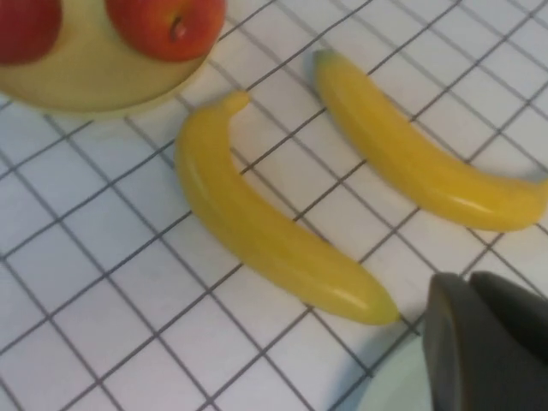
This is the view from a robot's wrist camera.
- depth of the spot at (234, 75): 40.1 centimeters
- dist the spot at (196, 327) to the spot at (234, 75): 19.7 centimeters
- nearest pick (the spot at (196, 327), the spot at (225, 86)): the spot at (196, 327)
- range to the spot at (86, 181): 35.0 centimeters
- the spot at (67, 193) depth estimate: 34.5 centimeters
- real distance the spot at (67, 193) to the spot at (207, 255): 10.3 centimeters
